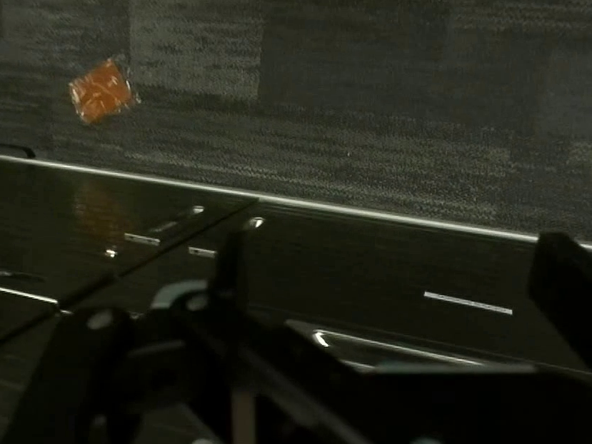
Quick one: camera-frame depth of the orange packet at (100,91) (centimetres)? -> about 125.3cm
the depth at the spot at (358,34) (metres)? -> about 1.087m
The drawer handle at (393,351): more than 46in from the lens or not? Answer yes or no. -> no
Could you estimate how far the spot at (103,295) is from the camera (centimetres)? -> about 51.0cm
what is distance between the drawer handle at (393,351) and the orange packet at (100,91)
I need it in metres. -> about 1.051m
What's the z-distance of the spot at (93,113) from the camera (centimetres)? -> about 127.1cm
